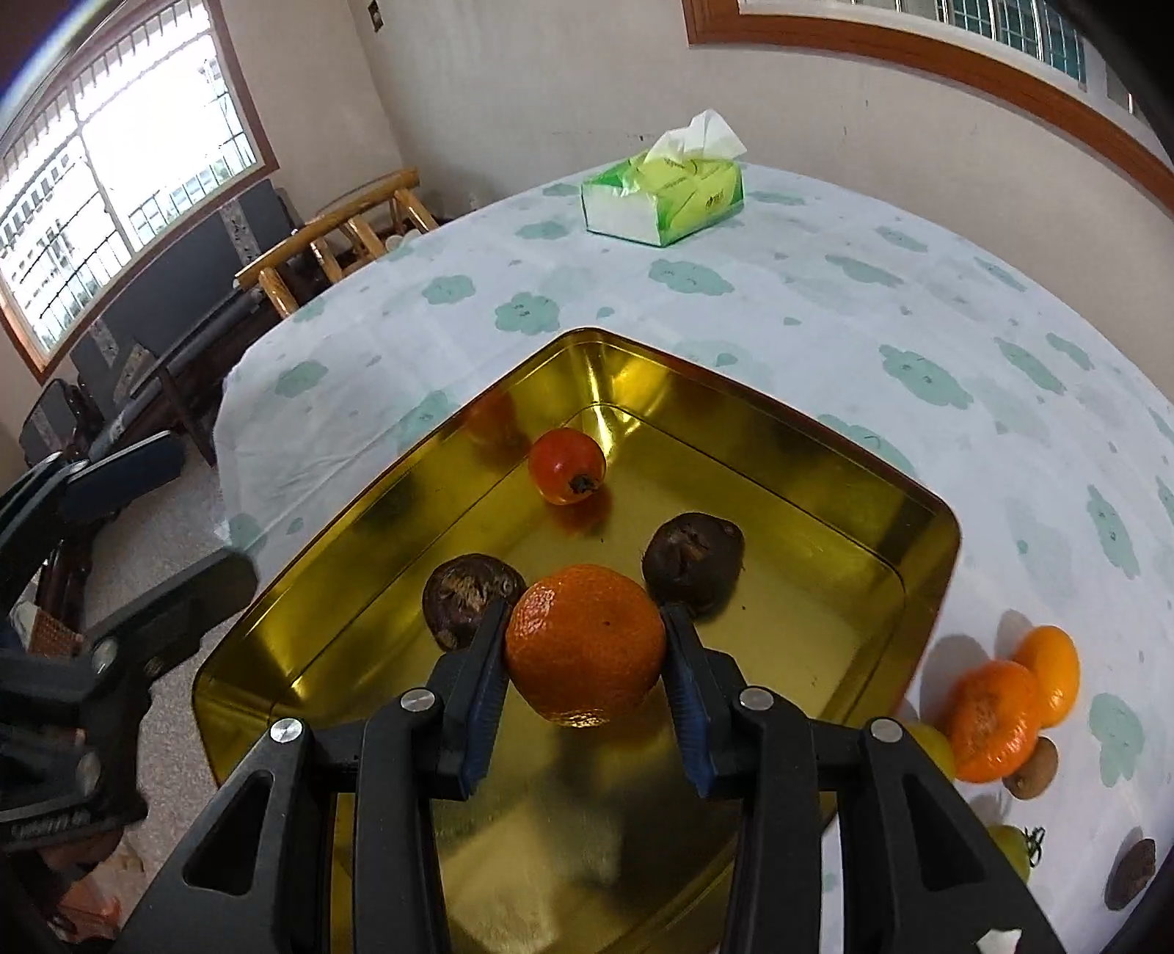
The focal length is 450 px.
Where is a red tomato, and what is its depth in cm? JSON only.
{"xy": [567, 467], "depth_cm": 17.5}
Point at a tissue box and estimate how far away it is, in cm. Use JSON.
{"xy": [665, 195], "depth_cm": 29.7}
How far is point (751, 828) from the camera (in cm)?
4.7
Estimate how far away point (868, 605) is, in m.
0.143
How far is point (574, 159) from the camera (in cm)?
101.9
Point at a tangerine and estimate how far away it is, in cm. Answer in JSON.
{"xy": [585, 644], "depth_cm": 9.3}
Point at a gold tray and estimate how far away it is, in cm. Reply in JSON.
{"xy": [844, 456], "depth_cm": 13.3}
